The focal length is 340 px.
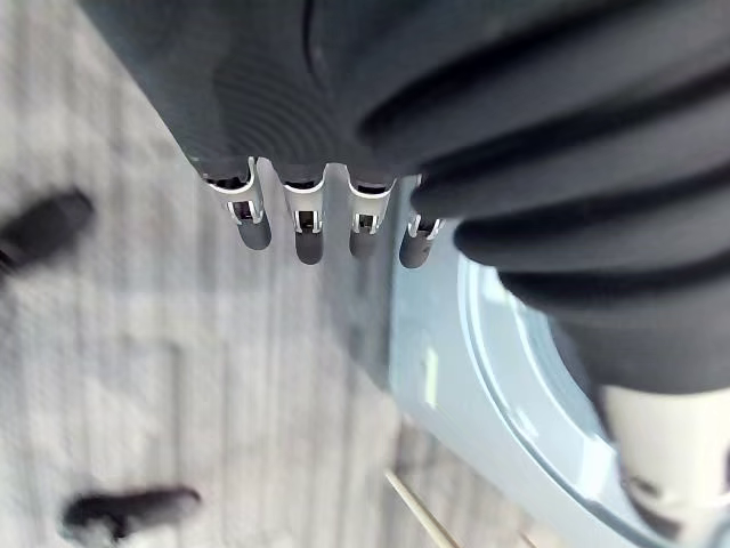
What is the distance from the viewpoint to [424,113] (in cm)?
6.2

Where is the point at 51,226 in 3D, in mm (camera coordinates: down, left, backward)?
(-75, 402, -430)

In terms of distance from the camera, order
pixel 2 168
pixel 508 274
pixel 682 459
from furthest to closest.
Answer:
pixel 2 168 > pixel 682 459 > pixel 508 274

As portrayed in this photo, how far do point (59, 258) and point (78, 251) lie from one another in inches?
0.87

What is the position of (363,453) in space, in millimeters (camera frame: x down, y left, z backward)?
(344, 20, -707)

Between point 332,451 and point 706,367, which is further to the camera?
point 332,451

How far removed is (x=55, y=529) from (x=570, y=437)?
0.733 metres

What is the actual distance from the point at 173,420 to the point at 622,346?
61.7cm

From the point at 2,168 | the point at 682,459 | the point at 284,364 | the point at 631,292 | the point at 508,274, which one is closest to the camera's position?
the point at 631,292

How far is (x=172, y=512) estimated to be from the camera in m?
0.577

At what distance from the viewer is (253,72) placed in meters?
0.069

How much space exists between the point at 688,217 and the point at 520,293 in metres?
0.045

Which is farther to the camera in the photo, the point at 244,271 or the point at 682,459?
the point at 244,271

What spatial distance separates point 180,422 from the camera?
0.546 m

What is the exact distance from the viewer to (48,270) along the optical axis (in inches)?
17.29

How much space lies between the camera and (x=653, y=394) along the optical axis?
0.108 m

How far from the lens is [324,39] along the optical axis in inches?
2.24

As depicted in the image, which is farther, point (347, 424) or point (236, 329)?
point (347, 424)

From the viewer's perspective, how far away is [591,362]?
108 mm

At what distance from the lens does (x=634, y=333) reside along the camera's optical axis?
0.088m

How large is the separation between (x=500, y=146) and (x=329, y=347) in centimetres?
57.6

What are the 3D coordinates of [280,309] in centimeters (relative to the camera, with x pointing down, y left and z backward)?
(3.9, 15.2, -56.1)

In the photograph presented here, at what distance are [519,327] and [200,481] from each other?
572 millimetres
